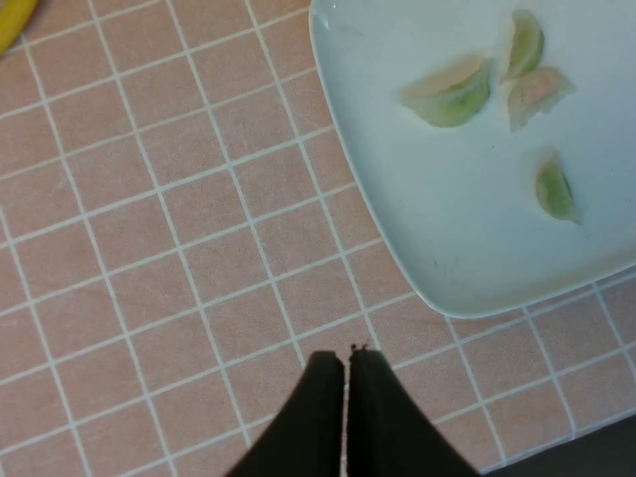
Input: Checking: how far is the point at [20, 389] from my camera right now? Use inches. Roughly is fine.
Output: around 15in
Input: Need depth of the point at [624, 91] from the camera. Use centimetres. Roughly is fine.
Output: around 39cm
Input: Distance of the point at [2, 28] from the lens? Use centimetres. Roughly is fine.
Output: around 38cm
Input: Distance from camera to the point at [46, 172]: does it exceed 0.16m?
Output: yes
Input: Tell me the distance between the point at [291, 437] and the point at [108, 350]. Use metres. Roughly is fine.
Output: around 0.32m
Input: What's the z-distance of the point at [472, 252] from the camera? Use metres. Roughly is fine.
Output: around 0.37m
